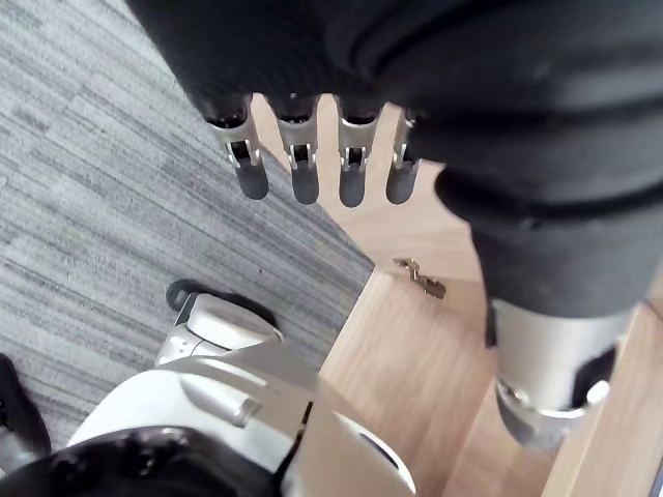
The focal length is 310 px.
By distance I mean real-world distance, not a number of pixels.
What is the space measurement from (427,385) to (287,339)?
0.301 m

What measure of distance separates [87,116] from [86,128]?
0.064 ft

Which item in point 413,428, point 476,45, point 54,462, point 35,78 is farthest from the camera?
point 413,428

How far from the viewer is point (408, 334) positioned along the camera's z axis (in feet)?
2.070

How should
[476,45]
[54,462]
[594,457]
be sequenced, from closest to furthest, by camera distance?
[476,45]
[54,462]
[594,457]

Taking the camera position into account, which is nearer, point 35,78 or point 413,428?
point 35,78

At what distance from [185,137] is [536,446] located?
61.8cm

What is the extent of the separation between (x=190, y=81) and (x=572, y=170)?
0.273 ft

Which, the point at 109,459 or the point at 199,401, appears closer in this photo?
the point at 109,459

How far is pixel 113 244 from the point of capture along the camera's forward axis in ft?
1.663

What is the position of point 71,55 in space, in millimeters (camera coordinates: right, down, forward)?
(-415, -312, 483)

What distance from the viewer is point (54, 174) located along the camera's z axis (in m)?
0.478

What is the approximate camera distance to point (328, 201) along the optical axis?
538mm

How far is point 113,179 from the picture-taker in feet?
1.663

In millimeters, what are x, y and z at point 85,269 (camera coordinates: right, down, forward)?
(-398, 19, 493)

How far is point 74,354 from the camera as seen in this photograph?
48.6cm

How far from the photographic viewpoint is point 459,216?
6.2 centimetres

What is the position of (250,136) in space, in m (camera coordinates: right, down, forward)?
(-0.039, -0.052, 0.135)

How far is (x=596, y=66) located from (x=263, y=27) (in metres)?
0.052

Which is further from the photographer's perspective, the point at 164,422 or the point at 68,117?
the point at 68,117

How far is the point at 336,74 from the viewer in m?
0.062

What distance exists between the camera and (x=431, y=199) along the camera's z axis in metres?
0.336

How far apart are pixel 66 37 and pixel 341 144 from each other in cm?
60.4
